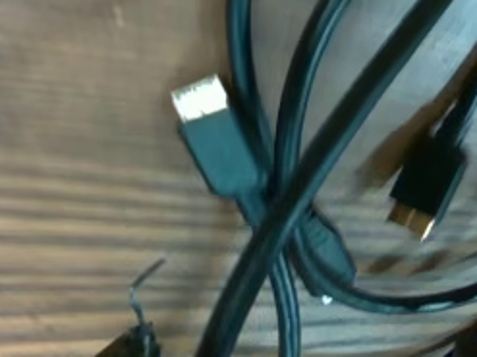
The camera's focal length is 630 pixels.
Measured from the camera, the small plug at (433, 168) is 17 cm away.
